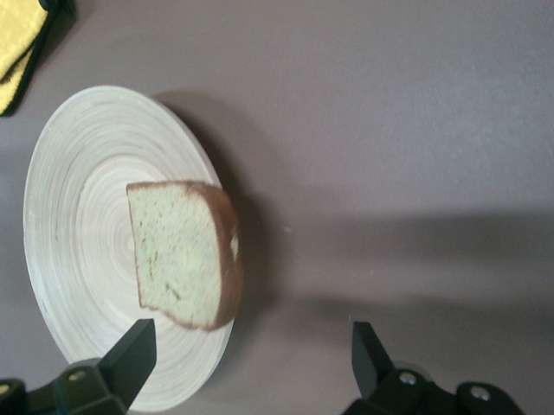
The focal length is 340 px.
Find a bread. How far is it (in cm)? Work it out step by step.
Location: (181, 254)
Edge pixels: (179, 181), (196, 329)
Span in the image = √((196 - 179)² + (329 - 181)²) = 149 px
Actual span ≈ 10.9 cm
Distance = focal length · actual span / span in the image = 340 · 10.9 / 149 = 24.9 cm
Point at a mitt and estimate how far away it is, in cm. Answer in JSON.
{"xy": [18, 44], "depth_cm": 37.8}
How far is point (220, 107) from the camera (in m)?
0.283
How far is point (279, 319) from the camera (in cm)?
27.2
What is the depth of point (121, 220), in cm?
34.4
